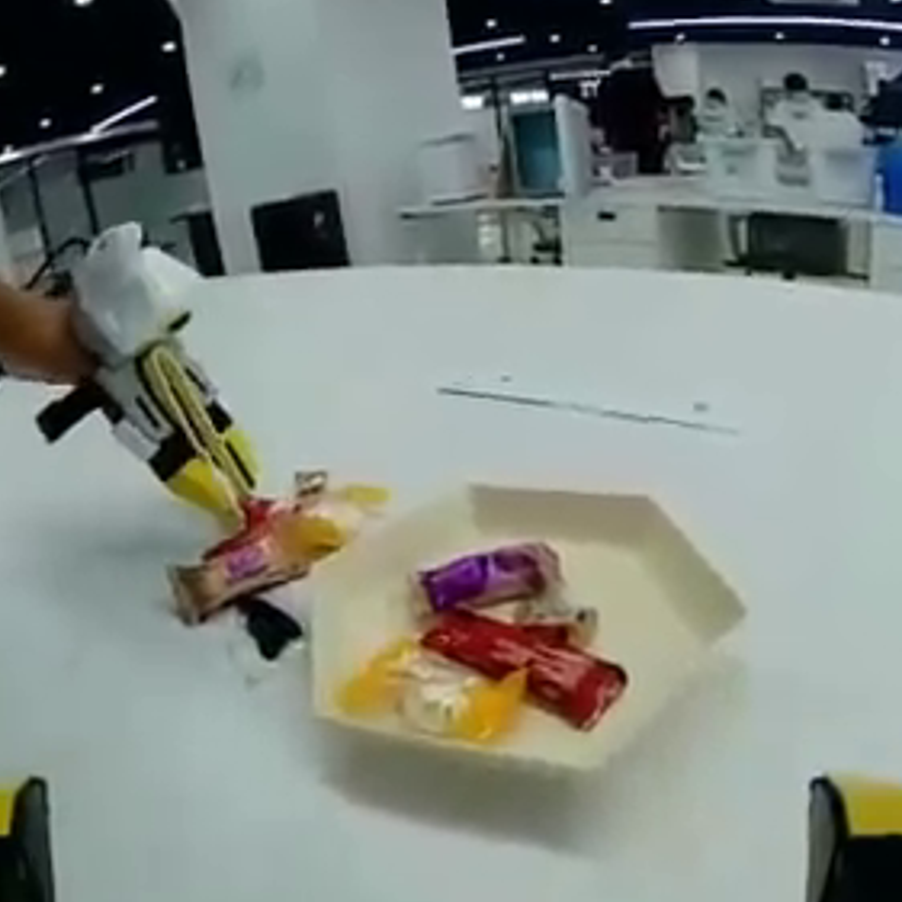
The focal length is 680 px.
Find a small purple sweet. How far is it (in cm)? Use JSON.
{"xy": [495, 576], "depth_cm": 35.2}
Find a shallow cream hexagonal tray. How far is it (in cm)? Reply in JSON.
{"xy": [669, 608], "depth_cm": 33.3}
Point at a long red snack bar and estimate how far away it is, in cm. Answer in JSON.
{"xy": [576, 682], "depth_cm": 28.2}
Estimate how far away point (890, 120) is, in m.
3.933
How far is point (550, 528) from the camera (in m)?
0.399
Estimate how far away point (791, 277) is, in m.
2.878
